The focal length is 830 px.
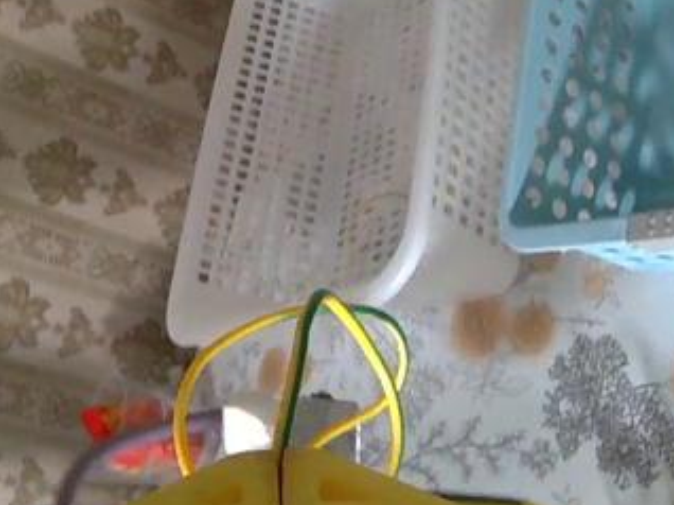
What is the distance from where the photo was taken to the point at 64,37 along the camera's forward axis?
2.536ft

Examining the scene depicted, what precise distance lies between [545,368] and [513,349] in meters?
0.03

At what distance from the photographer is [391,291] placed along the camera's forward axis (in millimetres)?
376

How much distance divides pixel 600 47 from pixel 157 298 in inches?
21.21

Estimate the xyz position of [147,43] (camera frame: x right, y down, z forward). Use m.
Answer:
(-0.194, -0.213, 0.819)

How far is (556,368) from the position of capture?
16.60 inches

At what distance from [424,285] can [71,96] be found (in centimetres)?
50.4

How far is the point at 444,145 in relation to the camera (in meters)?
0.40

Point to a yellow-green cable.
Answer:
[308,306]

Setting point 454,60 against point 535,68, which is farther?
point 454,60

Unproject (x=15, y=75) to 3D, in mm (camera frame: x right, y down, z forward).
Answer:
(-303, -166, 747)

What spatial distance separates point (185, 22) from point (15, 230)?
278 mm

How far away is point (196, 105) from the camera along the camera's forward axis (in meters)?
0.85

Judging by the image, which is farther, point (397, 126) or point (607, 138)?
point (397, 126)

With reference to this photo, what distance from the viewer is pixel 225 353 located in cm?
71.4

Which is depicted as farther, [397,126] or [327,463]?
[397,126]

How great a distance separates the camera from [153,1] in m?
0.82

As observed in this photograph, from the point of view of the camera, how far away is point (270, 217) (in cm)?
61.7
